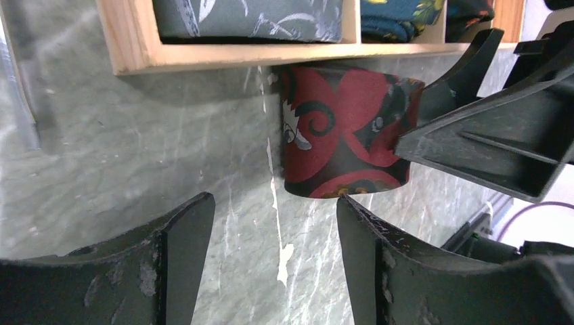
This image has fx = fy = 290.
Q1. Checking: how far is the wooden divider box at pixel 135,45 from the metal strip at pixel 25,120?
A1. 5.9 centimetres

